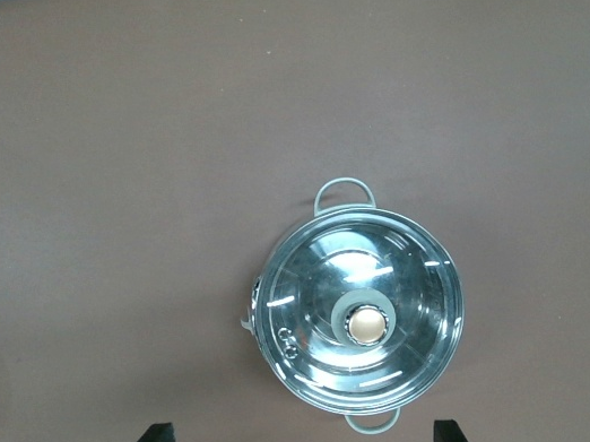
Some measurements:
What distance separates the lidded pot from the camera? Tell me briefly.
About 45.0 cm from the camera.
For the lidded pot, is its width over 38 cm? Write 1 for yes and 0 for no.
0
